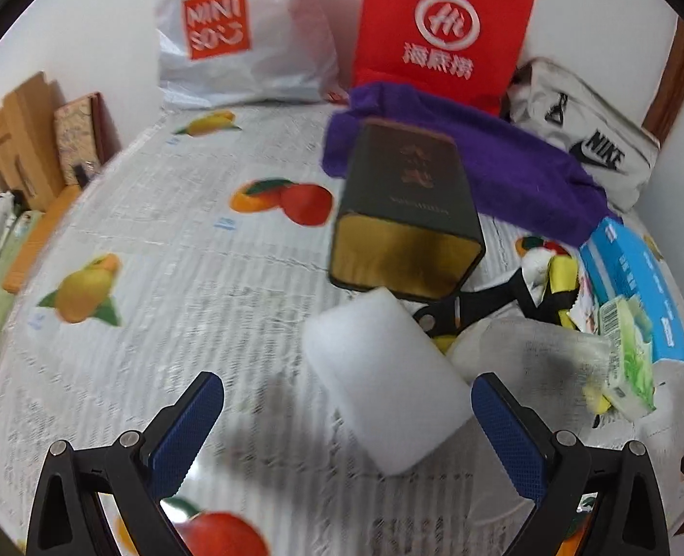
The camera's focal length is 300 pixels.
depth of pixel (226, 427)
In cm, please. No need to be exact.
Looks like 13 cm.
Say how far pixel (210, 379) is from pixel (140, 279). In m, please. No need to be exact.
Close to 0.12 m.
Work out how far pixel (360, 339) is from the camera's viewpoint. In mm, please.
The depth is 133 mm.
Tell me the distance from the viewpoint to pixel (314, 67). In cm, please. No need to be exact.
The depth is 31 cm.
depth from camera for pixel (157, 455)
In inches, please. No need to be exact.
The depth is 2 in.
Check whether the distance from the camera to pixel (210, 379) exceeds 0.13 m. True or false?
False
